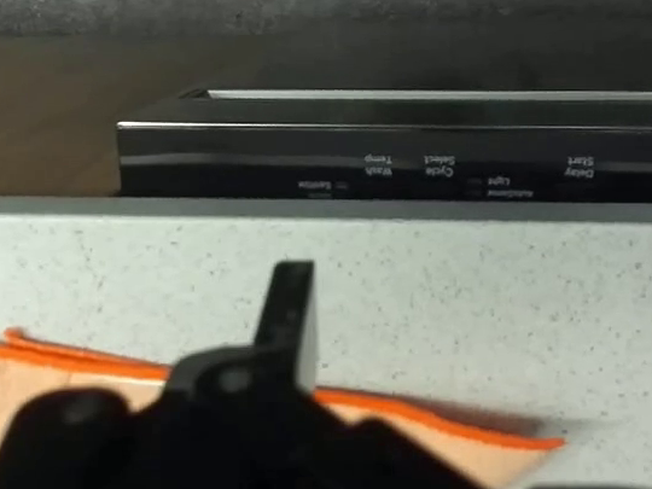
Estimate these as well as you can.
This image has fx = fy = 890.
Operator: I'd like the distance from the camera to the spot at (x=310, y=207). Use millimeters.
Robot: 401 mm.
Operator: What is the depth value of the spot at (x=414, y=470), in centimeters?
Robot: 9.3 cm.
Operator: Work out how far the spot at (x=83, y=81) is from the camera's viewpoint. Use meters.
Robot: 0.847 m.
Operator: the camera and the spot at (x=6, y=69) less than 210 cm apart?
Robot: Yes.
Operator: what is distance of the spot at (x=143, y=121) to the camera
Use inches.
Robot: 18.0 in.
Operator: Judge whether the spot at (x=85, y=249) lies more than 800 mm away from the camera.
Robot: No.
